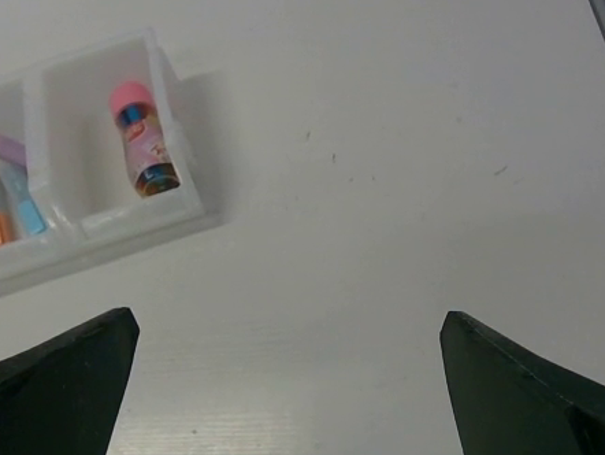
what is distance between the point at (470, 151) and the point at (341, 189)
Report lengths in inches. A rough figure will do.
=> The vector from the point at (470, 151) to the point at (341, 189) has a length of 5 inches.
Looking at this photo, is the point at (310, 448) farther from the camera than the point at (546, 422)?
=> Yes.
Measure how far the point at (485, 263) and the point at (310, 448) are from each other. Report lengths in inches. A rough figure will do.
=> The distance from the point at (485, 263) to the point at (310, 448) is 8 inches.
Give the depth of the point at (162, 300) relative to the camera. Report lengths in inches. A rough figure will do.
=> The depth of the point at (162, 300) is 18 inches.
Which sits closer to the camera, the point at (259, 440) or the point at (341, 189), in this frame?
=> Comparing the point at (259, 440) and the point at (341, 189), the smaller distance from the camera belongs to the point at (259, 440).
How far is the point at (162, 300) located from the point at (259, 440) in inches? A rough figure will do.
=> Straight-line distance, the point at (162, 300) to the point at (259, 440): 6 inches.
Less than 40 inches from the camera: is that where the point at (470, 151) is?
=> Yes.
please estimate depth for the point at (485, 263)
Report lengths in inches. A rough figure will do.
=> The estimated depth of the point at (485, 263) from the camera is 17 inches.
